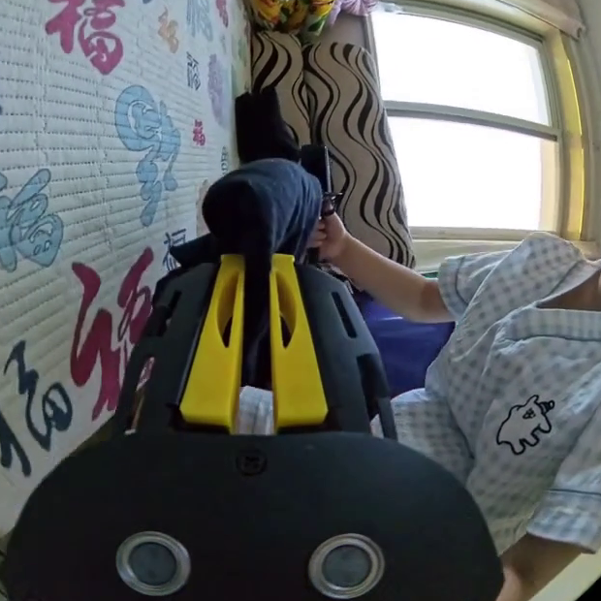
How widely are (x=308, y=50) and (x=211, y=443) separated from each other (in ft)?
4.37

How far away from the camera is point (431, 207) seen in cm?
155.4

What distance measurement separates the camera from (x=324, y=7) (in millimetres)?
663

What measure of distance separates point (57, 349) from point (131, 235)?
0.16 meters

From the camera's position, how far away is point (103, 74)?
6.25 inches

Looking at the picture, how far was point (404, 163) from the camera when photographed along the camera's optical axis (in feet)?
4.83

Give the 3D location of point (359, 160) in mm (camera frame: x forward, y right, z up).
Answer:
(1010, 257, 559)

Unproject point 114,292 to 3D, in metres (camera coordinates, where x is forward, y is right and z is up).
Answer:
(0.252, -0.199, 0.002)

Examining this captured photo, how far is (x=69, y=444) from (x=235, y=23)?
1076 millimetres

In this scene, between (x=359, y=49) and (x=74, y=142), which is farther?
(x=359, y=49)

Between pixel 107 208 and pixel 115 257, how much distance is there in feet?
0.18

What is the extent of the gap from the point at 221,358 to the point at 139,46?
385mm

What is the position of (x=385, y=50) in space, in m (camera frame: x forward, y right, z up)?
(1.200, 0.613, 1.504)

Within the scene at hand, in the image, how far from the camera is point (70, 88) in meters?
0.13

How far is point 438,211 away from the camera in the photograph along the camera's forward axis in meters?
1.56

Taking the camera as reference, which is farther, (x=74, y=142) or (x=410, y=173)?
(x=410, y=173)

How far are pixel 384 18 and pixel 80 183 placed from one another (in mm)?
2075

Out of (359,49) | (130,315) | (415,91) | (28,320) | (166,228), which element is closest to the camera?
(28,320)

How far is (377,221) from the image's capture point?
1.10m

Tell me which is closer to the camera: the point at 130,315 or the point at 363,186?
the point at 130,315

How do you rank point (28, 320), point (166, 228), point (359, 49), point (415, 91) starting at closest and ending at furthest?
point (28, 320) < point (166, 228) < point (359, 49) < point (415, 91)

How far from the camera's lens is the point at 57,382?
0.17 m

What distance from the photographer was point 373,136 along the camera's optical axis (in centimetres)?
99.3
